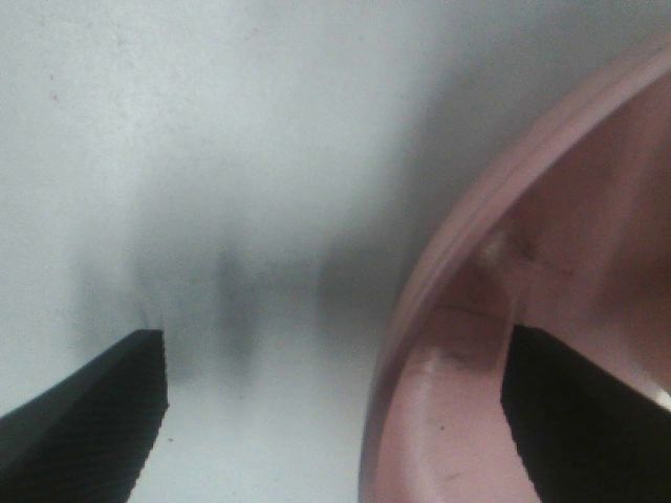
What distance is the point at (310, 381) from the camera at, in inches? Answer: 5.2 inches
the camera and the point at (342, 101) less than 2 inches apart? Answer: no
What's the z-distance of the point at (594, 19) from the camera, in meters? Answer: 0.108 meters
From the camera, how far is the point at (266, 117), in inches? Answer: 4.3 inches
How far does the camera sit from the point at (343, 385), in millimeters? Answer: 132 millimeters
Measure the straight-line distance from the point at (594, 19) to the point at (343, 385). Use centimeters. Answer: 10.0 centimeters
